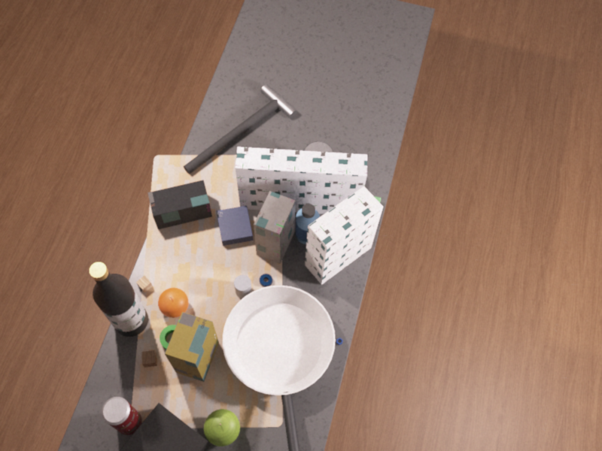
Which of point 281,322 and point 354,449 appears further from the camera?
point 354,449

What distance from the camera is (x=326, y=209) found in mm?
1608

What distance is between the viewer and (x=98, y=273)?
1232mm

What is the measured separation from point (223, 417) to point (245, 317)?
236 mm

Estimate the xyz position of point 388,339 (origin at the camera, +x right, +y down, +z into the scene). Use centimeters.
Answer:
(27.6, 35.9, 214.2)

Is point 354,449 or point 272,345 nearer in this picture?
point 272,345

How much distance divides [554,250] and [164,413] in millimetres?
1482

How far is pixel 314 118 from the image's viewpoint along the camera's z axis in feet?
5.740

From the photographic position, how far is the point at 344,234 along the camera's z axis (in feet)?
4.507

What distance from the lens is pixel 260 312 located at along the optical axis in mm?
1518

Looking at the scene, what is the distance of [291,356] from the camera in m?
1.476

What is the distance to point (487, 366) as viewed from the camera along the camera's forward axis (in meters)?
2.112

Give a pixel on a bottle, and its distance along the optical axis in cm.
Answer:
(304, 221), 150.8 cm

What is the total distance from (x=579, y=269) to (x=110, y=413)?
162.3cm

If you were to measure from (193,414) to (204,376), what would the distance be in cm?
8.0

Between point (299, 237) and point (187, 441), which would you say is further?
point (299, 237)

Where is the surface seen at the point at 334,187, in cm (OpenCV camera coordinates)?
(7.4, -8.4, 151.0)

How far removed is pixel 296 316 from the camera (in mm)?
1516
